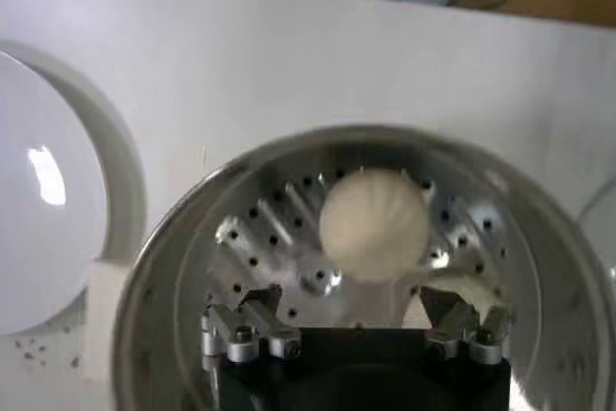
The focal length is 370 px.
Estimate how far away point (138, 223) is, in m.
0.417
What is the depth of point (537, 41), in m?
0.393
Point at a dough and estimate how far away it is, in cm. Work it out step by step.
Pixel: (373, 213)
Edge pixels: (319, 225), (429, 225)
Size in the image = 429 - 319 = 110 px
Real size: about 7.3 cm
Distance from the camera = focal length * real size / size in the image = 370 * 7.3 / 110 = 24.6 cm
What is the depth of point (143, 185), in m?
0.410
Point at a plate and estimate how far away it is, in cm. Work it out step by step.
Pixel: (38, 181)
Edge pixels: (40, 77), (40, 322)
Size in the image = 322 - 77 = 245 px
Real size: about 27.5 cm
Distance from the camera = focal length * real size / size in the image = 370 * 27.5 / 245 = 41.5 cm
